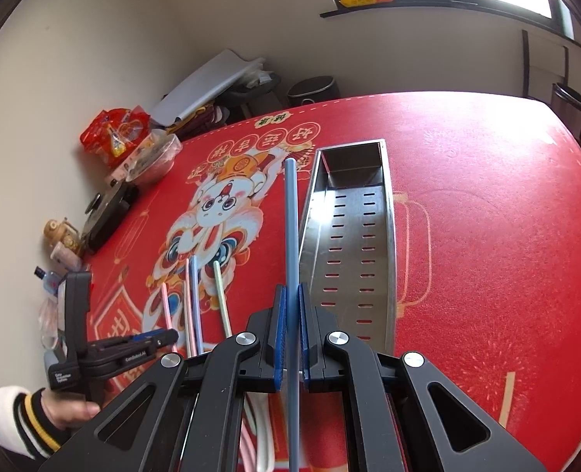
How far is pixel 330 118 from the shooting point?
442 millimetres

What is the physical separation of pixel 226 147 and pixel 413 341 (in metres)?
0.544

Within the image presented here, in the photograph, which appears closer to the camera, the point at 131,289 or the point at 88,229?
the point at 131,289

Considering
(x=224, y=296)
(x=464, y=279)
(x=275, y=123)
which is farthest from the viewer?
(x=275, y=123)

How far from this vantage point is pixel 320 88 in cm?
92.5

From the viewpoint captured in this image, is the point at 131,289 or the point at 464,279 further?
the point at 131,289

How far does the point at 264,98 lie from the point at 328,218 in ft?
3.707

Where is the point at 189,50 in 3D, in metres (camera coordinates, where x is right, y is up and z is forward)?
(-0.592, 1.086, 1.001)

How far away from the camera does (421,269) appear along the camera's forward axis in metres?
0.211

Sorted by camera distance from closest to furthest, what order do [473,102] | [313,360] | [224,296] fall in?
1. [313,360]
2. [224,296]
3. [473,102]

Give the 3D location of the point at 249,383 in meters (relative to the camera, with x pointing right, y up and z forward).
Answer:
(-0.013, -0.048, 0.066)

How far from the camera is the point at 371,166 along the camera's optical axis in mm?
316

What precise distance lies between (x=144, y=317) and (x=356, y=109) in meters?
0.548

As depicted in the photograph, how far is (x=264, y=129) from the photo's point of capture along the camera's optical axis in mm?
519

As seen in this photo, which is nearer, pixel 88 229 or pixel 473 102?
pixel 473 102

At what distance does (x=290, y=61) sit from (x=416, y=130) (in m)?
1.015

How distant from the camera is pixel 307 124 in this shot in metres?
0.460

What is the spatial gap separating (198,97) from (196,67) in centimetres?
44.6

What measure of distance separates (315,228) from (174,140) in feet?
1.759

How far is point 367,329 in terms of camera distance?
0.199 meters

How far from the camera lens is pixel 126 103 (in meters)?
0.759

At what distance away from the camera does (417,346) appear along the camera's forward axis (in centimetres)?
17.2

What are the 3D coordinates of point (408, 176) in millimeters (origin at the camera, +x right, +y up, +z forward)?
(156, 79, 284)
